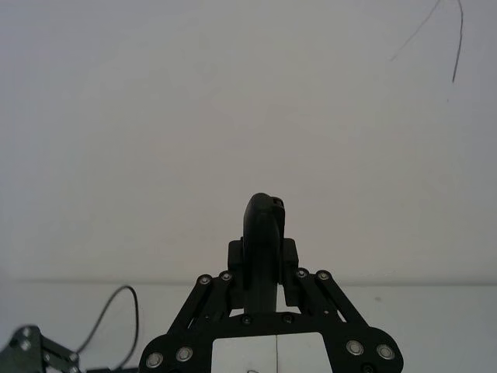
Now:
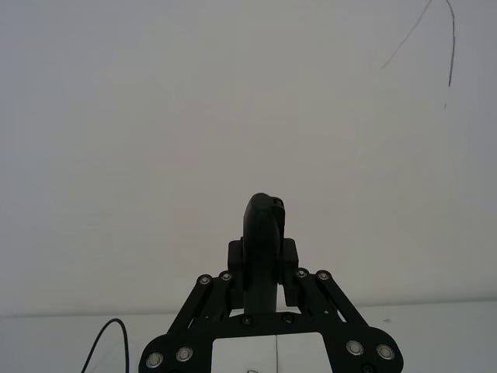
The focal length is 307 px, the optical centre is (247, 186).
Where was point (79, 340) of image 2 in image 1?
[91, 303]
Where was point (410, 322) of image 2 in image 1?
[403, 302]
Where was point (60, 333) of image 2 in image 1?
[73, 296]
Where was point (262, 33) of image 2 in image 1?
out of view
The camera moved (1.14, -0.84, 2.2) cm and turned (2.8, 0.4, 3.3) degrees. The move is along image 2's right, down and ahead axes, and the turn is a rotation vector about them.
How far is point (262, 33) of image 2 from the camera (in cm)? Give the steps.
Match in image 1: out of view, so can't triangulate
Depth: about 39.4 cm
